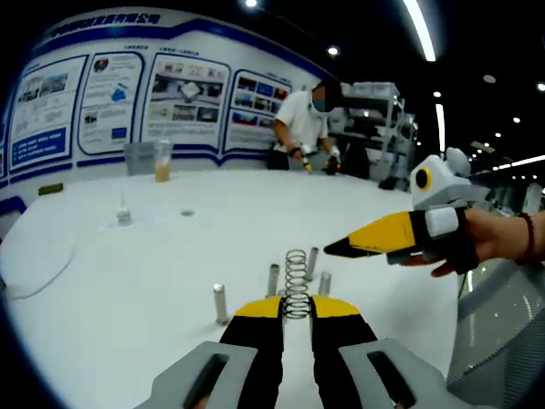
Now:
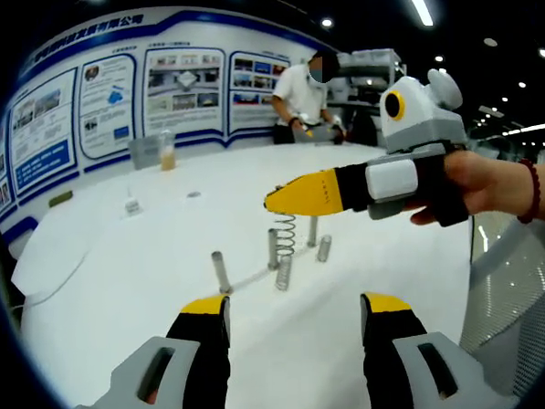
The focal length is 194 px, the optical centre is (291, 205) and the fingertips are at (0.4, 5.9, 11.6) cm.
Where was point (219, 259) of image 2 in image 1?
[220, 293]
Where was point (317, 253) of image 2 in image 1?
[318, 288]
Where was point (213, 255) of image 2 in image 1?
[215, 289]
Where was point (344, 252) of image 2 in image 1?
[343, 289]
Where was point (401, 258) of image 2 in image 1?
[395, 297]
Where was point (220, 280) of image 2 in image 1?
[218, 312]
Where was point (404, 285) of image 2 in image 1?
[398, 322]
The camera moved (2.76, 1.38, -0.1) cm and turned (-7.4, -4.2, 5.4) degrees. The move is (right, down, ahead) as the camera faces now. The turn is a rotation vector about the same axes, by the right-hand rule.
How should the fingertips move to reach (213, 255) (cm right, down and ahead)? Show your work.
In image 1: (215, 289)
Lens distortion: large, but it has little effect on this depth
Corrected for the turn = (215, 289) rotated by (7.4, 4.2, -5.4) degrees = (241, 265)
Parallax in x = 241 − 213 = 28 px
Pixels from centre = 241 − 291 = -50 px
Depth = (focal length × move right − pixels from centre × move ahead) / parallax = (194 × 2.76 − (-50) × (-0.1)) / 28 = (535.44 − 5) / 28 = 530.44 / 28 = 18.9 cm
Right of the camera ≈ -8.3 cm
Down from the camera ≈ 5.3 cm
Offset = (right, down, depth) − fingertips = (-8.3, 5.3, 18.9) − (0.4, 5.9, 11.6) = (-8.7, -0.6, 7.3) cm
Between the fingers? no
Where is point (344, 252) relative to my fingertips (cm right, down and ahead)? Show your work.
In image 1: (343, 289)
Lens distortion: too large to triangulate
Depth by eye ≈ 28.4 cm
Right of the camera ≈ 8.2 cm
Down from the camera ≈ 7.2 cm
Offset = (right, down, depth) − fingertips = (8.2, 7.2, 28.4) − (0.4, 5.9, 11.6) = (7.8, 1.3, 16.8) cm
Between the fingers? no
